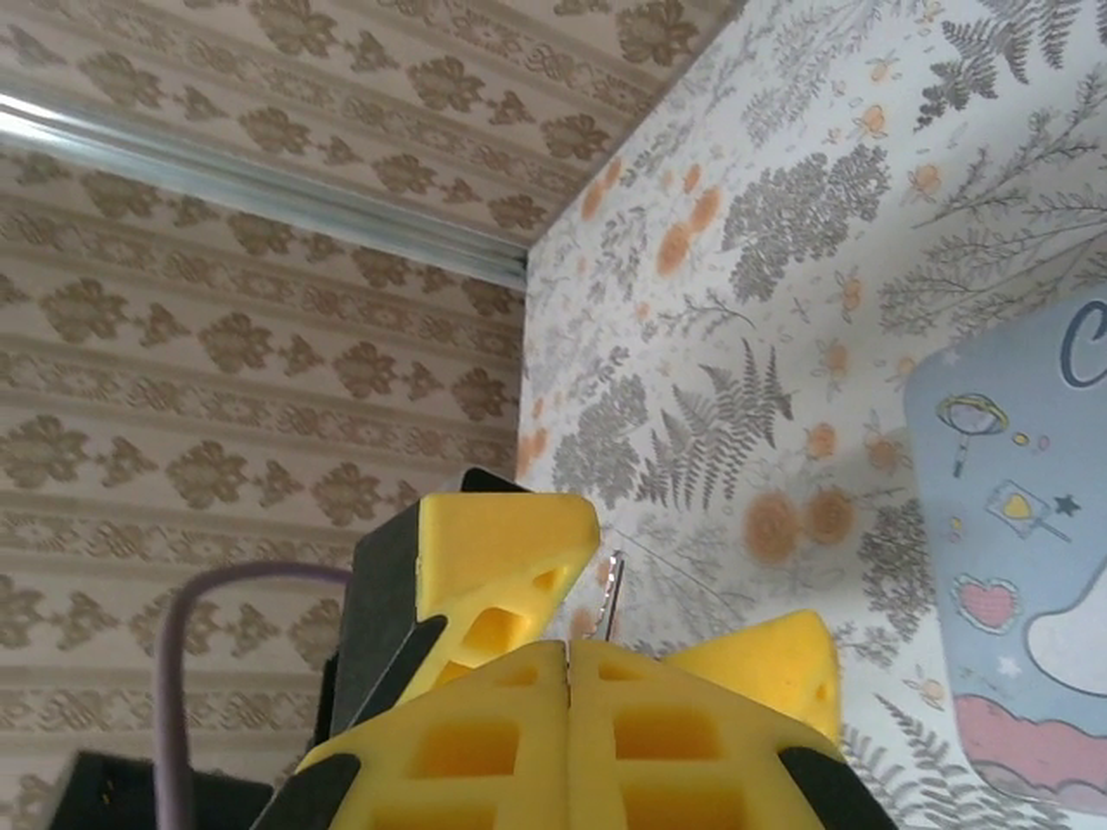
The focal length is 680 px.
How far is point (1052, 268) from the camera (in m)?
0.262
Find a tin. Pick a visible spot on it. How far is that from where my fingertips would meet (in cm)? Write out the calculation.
Where the fingertips would meet: pixel (567, 671), depth ≈ 9.3 cm
Tin: pixel (1021, 571), depth ≈ 18.2 cm
Forward = object depth − fingertip depth = 18.2 − 9.3 = 8.9 cm
Right of the fingertips ≈ 12.5 cm
Down from the fingertips ≈ 0.7 cm
Total distance = √(forward² + right² + down²) = √(8.9² + 12.5² + 0.7²) = 15.4 cm
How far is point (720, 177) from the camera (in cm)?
47.6
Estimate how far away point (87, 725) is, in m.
0.560
